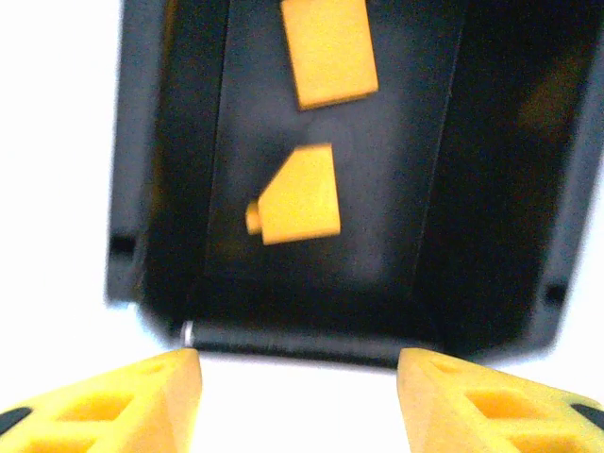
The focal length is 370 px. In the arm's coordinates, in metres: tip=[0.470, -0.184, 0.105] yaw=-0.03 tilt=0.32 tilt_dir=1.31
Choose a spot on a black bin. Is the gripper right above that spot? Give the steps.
Black bin: pixel (401, 208)
Spot straight below the gripper: (285, 281)
Error right in the image ≈ 0.054 m
Error up in the image ≈ 0.033 m
Image right, in the arm's axes = (cos(yaw), sin(yaw)) = (cos(-0.03), sin(-0.03)) = (1.000, -0.030)
Image up, in the arm's axes = (-sin(yaw), cos(yaw)) = (0.030, 1.000)
Move = error right × image right + error up × image up = 0.054 × (1.000, -0.030) + 0.033 × (0.030, 1.000) = (0.055, 0.031) m
New position = tip + move = (0.470, -0.184) + (0.055, 0.031) = (0.525, -0.153) m
Length of the move = √(0.055² + 0.031²) = 0.063 m
Lined up (within 0.02 m)? 0.063 ≥ 0.02, so no
